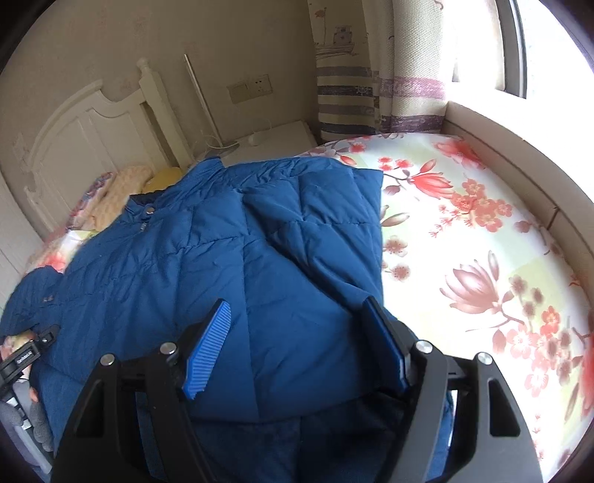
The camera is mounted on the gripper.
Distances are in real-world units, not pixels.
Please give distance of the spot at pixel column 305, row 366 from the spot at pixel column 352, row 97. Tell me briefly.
~666 mm
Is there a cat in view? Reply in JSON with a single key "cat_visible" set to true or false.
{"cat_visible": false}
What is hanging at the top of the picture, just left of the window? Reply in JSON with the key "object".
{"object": "curtain"}
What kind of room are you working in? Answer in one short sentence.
I'm in a bedroom.
